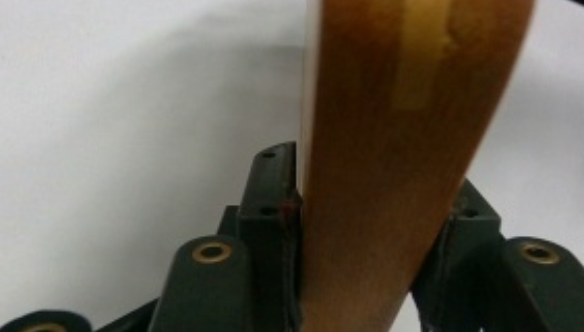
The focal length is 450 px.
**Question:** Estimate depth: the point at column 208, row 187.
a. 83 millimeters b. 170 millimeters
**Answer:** b. 170 millimeters

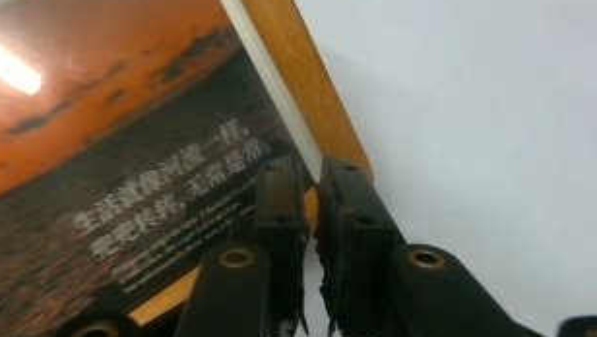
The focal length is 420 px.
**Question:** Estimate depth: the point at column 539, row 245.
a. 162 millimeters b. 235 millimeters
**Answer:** a. 162 millimeters

